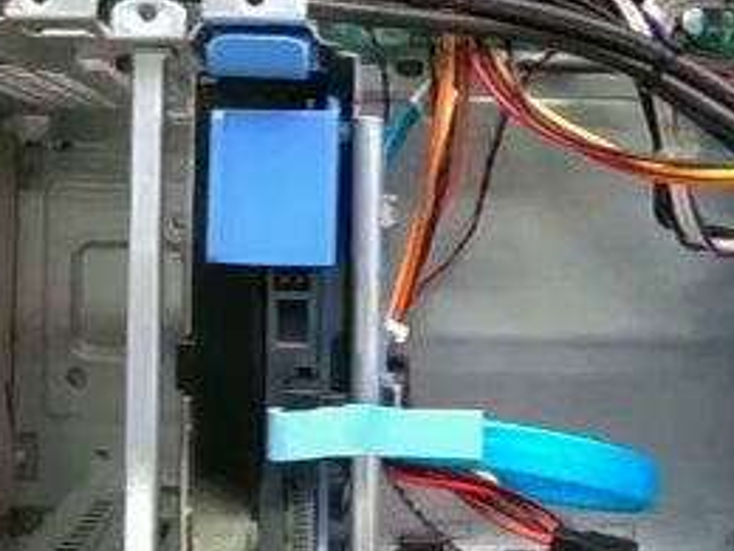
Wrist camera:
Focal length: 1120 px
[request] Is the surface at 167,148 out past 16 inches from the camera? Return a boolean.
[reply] false
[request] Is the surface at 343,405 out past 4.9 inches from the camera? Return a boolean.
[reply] true
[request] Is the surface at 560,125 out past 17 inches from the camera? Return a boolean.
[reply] false
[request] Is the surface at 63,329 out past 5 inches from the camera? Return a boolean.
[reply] true
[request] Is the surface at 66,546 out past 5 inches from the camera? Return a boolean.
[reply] true
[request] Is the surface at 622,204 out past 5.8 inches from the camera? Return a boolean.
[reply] true
